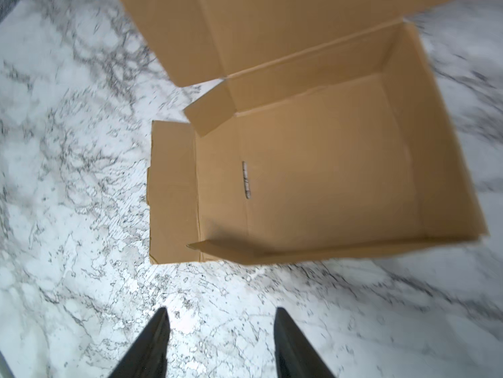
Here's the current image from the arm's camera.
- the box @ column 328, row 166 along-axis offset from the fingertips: 14.8cm
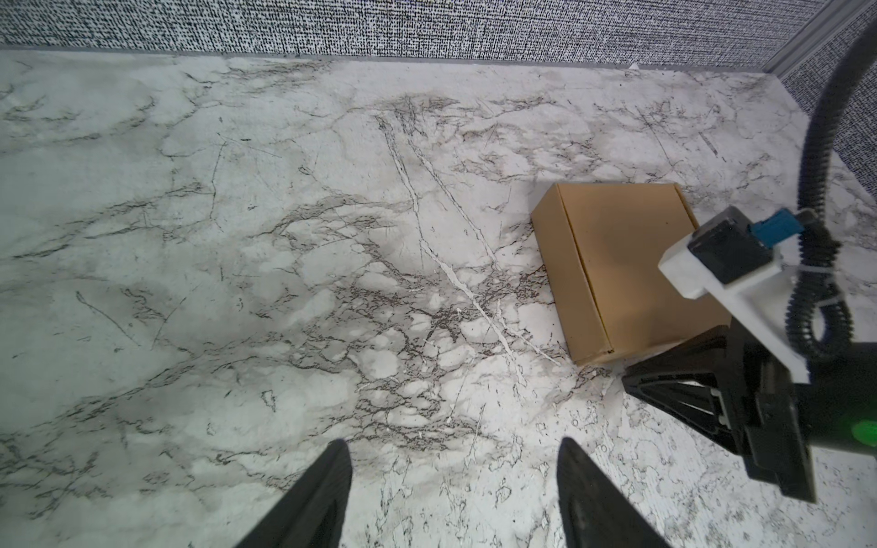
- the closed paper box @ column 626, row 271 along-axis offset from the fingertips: 17.5cm
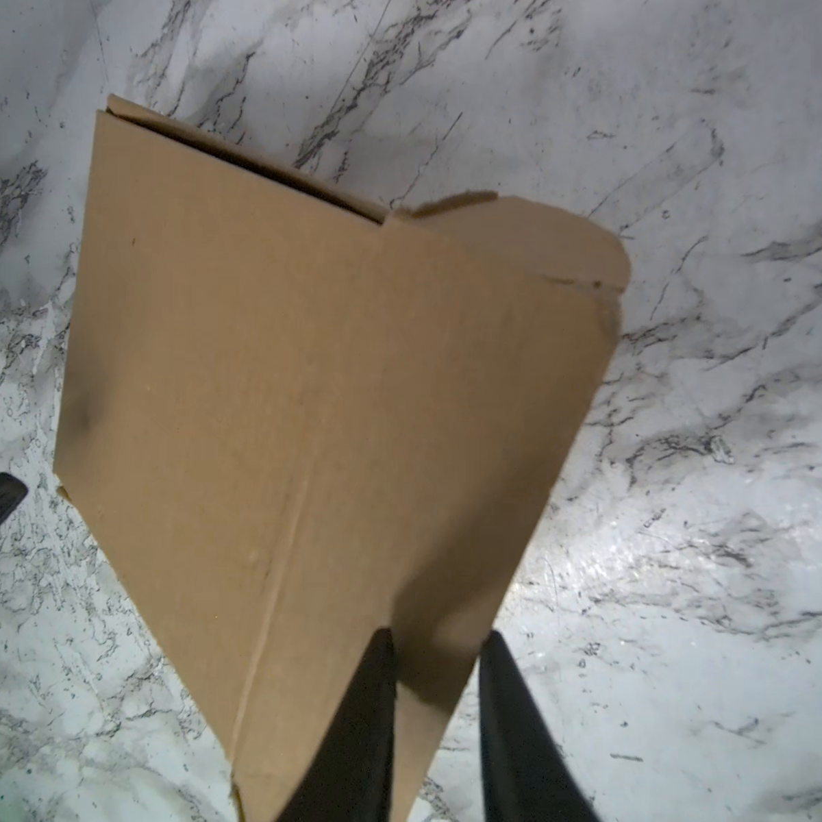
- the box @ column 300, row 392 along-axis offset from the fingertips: 3.4cm
